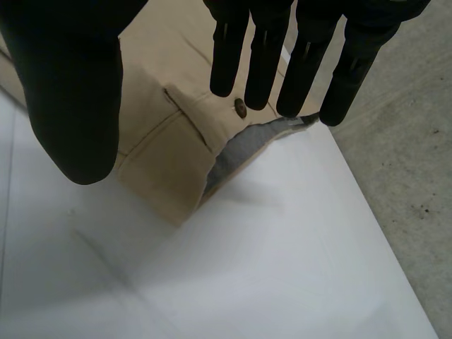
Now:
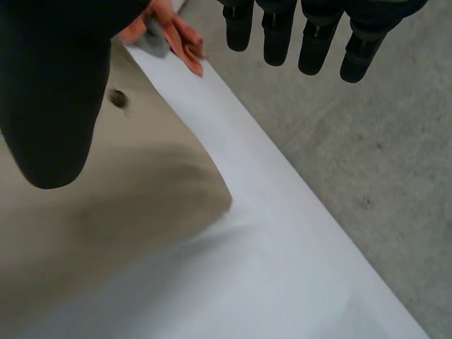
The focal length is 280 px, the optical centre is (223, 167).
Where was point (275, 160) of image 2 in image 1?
[323, 136]
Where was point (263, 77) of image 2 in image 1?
[332, 47]
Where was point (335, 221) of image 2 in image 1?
[378, 224]
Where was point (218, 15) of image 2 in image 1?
out of view
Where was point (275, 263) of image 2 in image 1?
[294, 224]
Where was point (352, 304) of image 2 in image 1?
[380, 313]
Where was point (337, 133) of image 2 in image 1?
[406, 122]
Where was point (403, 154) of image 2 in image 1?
out of view
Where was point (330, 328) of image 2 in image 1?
[346, 326]
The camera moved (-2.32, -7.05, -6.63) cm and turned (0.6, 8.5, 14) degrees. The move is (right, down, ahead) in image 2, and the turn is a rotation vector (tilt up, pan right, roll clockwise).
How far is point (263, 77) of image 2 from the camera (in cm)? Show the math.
Match in image 1: (332, 47)
Lens distortion: small
Without the rotation = (332, 47) rotated by (-0.6, -8.5, -14) degrees = (256, 38)
Shift in y = 38 - 77 = -39 px
Pixels from centre = 38 - 167 = -129 px
Depth = (focal length * move down - pixels from centre * move ahead) / shift = (280 * (-7.05) - (-129) * (-6.63)) / (-39) = (-1974 - 855.27) / (-39) = -2829.27 / (-39) = 72.5 cm
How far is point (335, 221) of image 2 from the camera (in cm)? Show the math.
Match in image 1: (378, 224)
Lens distortion: small
Without the rotation = (378, 224) rotated by (-0.6, -8.5, -14) degrees = (337, 191)
Shift in y = 191 - 221 = -30 px
Pixels from centre = 191 - 167 = 24 px
Depth = (focal length * move down - pixels from centre * move ahead) / shift = (280 * (-7.05) - 24 * (-6.63)) / (-30) = (-1974 - (-159.12)) / (-30) = -1814.88 / (-30) = 60.5 cm
